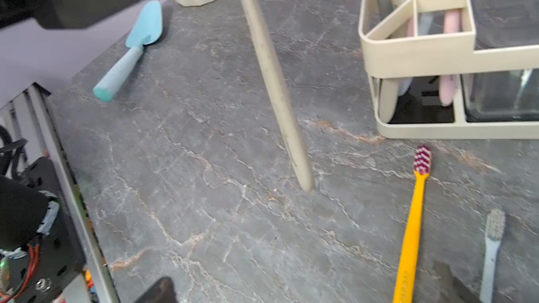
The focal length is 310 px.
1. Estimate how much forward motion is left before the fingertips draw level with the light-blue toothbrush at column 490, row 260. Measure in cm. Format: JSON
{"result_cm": 9.3}
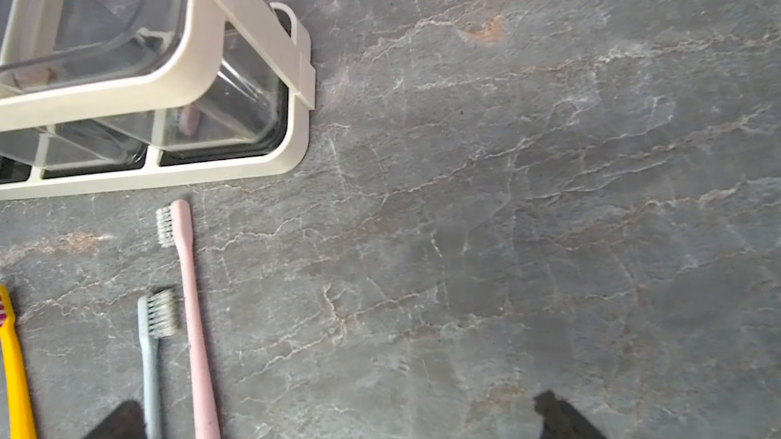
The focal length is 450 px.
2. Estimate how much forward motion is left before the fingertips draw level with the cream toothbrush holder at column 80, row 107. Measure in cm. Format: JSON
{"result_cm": 8.6}
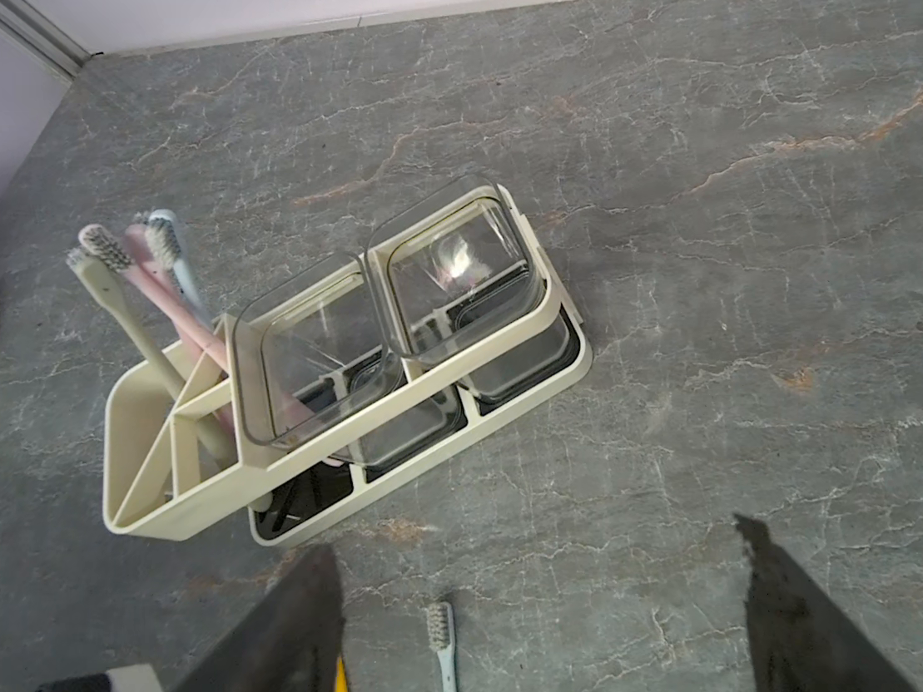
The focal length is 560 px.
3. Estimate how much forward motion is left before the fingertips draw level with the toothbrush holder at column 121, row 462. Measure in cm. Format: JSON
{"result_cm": 13.9}
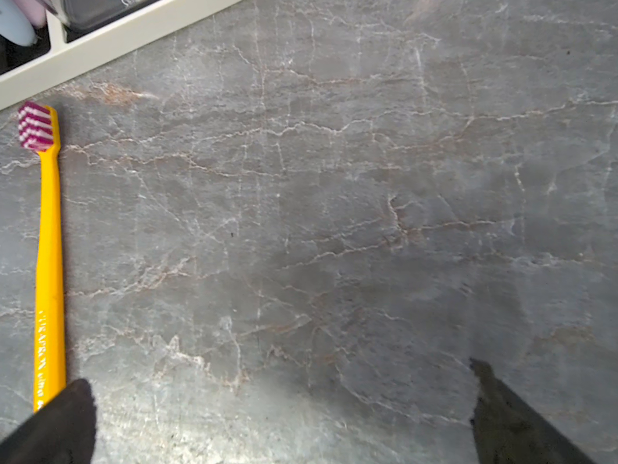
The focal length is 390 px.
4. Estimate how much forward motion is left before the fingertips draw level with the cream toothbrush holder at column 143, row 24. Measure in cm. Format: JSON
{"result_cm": 14.7}
